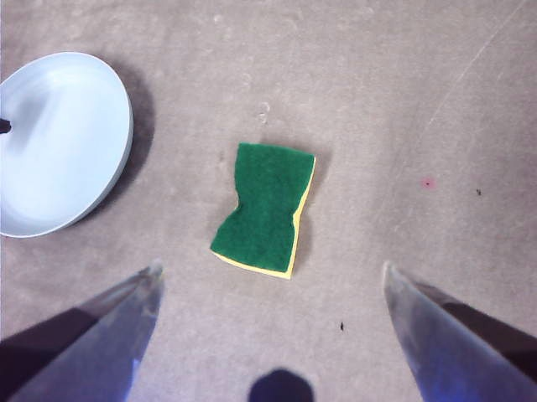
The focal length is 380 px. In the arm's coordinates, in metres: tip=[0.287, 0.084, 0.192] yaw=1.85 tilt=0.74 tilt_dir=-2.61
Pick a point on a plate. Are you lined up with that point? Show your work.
Plate: at (65, 105)
Spot straight below the gripper: (323, 307)
Offset right in the picture: about -0.271 m
Offset up in the picture: about 0.212 m
Picture right, in the arm's axes = (cos(yaw), sin(yaw)) = (cos(1.85), sin(1.85)) = (-0.276, 0.961)
Picture up, in the arm's axes = (-sin(yaw), cos(yaw)) = (-0.961, -0.276)
Move = offset right * picture right + offset up * picture up = -0.271 * (-0.276, 0.961) + 0.212 * (-0.961, -0.276) = (-0.129, -0.319) m
Goal = tip + move = (0.287, 0.084) + (-0.129, -0.319) = (0.158, -0.235) m
Length of the move = sqrt((-0.129)^2 + (-0.319)^2) = 0.344 m
Lined up (within 0.02 m)? 0.344 >= 0.02, so no
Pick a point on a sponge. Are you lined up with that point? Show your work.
Sponge: at (256, 239)
Spot straight below the gripper: (323, 307)
Offset right in the picture: about -0.047 m
Offset up in the picture: about 0.049 m
Picture right, in the arm's axes = (cos(yaw), sin(yaw)) = (cos(1.85), sin(1.85)) = (-0.276, 0.961)
Picture up, in the arm's axes = (-sin(yaw), cos(yaw)) = (-0.961, -0.276)
Move = offset right * picture right + offset up * picture up = -0.047 * (-0.276, 0.961) + 0.049 * (-0.961, -0.276) = (-0.034, -0.059) m
Goal = tip + move = (0.287, 0.084) + (-0.034, -0.059) = (0.253, 0.025) m
Length of the move = sqrt((-0.034)^2 + (-0.059)^2) = 0.068 m
Lined up (within 0.02 m)? 0.068 >= 0.02, so no
